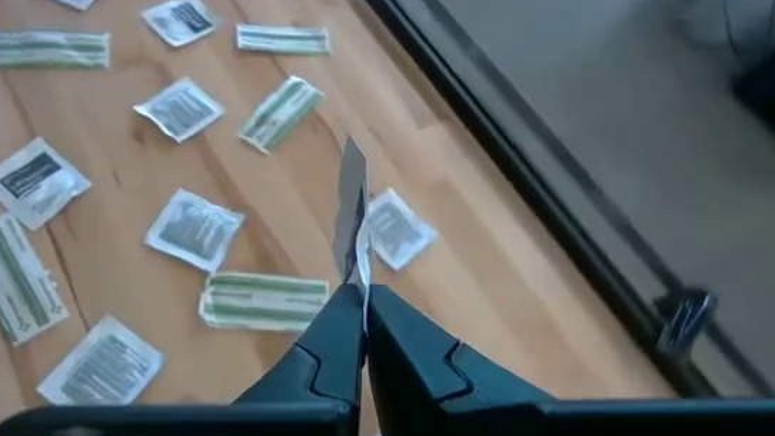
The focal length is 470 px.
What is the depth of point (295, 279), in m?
0.339
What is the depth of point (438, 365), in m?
0.068
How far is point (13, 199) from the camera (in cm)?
32.1
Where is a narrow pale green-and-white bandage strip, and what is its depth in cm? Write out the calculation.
Position in the image: (280, 112)
Opposite edges: (265, 100), (293, 127)
Apparent size = sqrt((293 - 265)**2 + (127 - 100)**2) = 39 px
True size ~ 3.5 cm
Depth = focal length * true size / apparent size = 470 * 3.5 / 39 = 42.2 cm
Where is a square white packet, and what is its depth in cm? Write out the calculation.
Position in the image: (33, 182)
Opposite edges: (7, 208), (59, 155)
Apparent size = sqrt((59 - 7)**2 + (208 - 155)**2) = 74 px
True size ~ 5.1 cm
Depth = focal length * true size / apparent size = 470 * 5.1 / 74 = 32.4 cm
